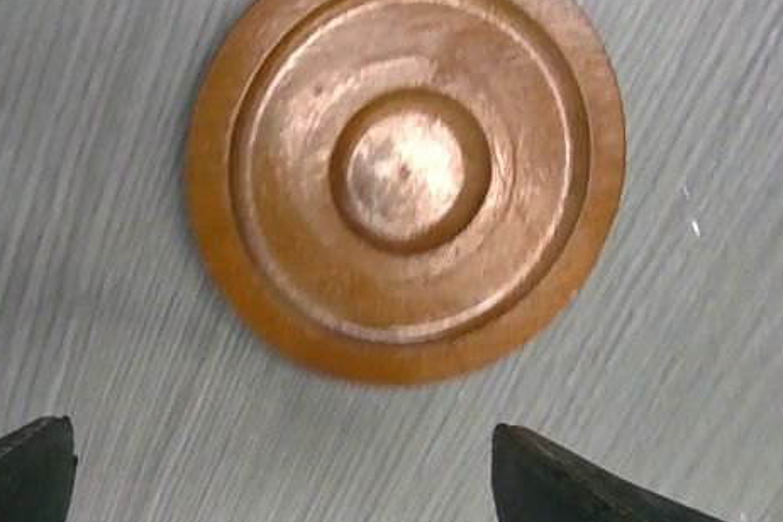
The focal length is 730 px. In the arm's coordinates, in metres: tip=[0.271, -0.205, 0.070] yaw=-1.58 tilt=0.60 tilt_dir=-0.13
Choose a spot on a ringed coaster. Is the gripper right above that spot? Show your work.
Ringed coaster: pixel (410, 136)
Going straight down, the gripper lands at: (266, 360)
Offset right in the picture ~ 0.034 m
Offset up in the picture ~ 0.059 m
Picture right, in the arm's axes = (cos(yaw), sin(yaw)) = (cos(-1.58), sin(-1.58)) = (-0.009, -1.000)
Picture up, in the arm's axes = (-sin(yaw), cos(yaw)) = (1.000, -0.009)
Move = offset right * picture right + offset up * picture up = 0.034 * (-0.009, -1.000) + 0.059 * (1.000, -0.009) = (0.059, -0.035) m
New position = tip + move = (0.271, -0.205) + (0.059, -0.035) = (0.330, -0.240) m
Length of the move = sqrt(0.059**2 + (-0.035)**2) = 0.069 m
Lined up (within 0.02 m)? 0.069 >= 0.02, so no
